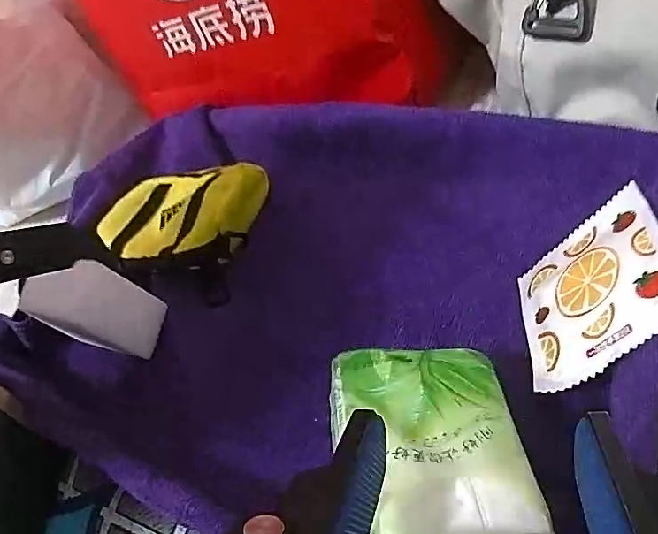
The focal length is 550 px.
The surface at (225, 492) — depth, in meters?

In this image, the depth of the surface at (225, 492) is roughly 0.200 m.

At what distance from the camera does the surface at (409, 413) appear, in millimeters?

The surface at (409, 413) lies at roughly 153 mm from the camera.

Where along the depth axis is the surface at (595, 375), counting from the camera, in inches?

Along the camera's viewing axis, the surface at (595, 375) is 6.5 in out.

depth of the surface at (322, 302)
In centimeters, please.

The depth of the surface at (322, 302) is 24.7 cm.

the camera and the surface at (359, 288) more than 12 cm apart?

yep

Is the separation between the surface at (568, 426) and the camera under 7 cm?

nope

